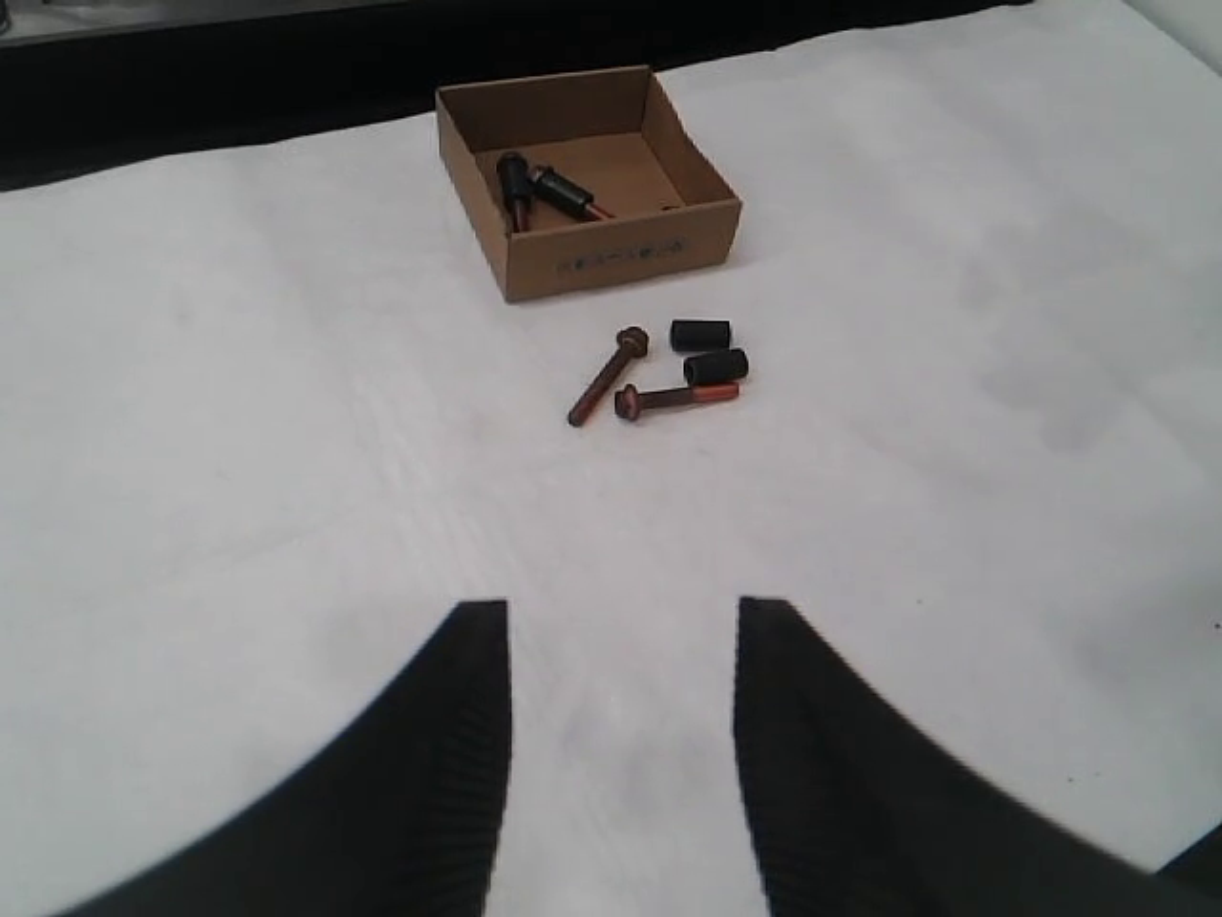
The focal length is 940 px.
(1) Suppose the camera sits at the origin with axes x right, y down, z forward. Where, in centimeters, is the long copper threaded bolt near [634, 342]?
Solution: (1.2, -4.1, 52.0)
